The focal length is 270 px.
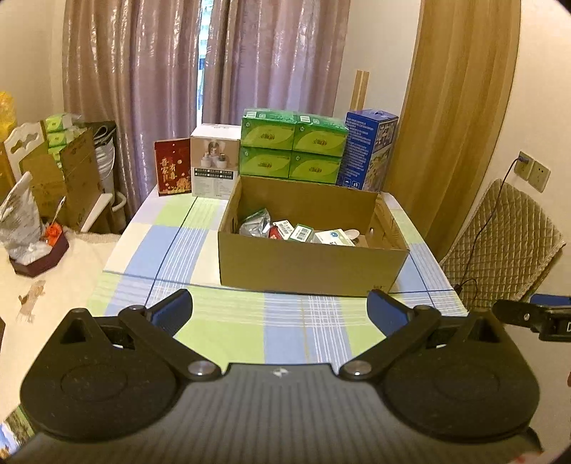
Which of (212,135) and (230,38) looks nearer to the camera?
(212,135)

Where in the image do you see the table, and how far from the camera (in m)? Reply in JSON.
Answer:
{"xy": [228, 332], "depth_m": 0.417}

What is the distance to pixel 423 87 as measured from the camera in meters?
0.691

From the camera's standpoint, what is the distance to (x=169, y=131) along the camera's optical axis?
5.004 feet

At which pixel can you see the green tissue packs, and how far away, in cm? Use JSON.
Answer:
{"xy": [298, 146], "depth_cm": 66.0}

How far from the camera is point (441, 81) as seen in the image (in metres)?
0.674

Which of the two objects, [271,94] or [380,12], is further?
[271,94]

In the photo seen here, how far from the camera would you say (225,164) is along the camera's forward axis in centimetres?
68.6

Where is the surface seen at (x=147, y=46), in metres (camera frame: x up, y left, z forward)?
(1.067, 0.789, 1.169)

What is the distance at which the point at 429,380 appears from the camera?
0.161 ft

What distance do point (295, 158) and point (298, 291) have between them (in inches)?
13.83

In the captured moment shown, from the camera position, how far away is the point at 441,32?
1.872 feet

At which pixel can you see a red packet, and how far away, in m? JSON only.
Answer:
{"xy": [172, 167], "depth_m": 0.677}

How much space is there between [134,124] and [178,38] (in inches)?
24.11

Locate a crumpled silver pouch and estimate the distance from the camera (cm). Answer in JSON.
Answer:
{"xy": [255, 223], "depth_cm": 58.9}

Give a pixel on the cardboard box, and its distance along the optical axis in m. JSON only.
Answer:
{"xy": [311, 264], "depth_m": 0.455}

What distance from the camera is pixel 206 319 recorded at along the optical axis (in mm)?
433

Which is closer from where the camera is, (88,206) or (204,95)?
(88,206)

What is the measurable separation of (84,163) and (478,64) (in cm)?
177.4

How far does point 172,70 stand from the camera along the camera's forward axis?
1.290 m

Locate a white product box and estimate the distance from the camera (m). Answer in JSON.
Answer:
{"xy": [214, 161], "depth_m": 0.678}

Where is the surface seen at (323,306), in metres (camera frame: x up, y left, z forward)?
(-0.152, -0.082, 0.489)

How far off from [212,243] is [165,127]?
1.290 m
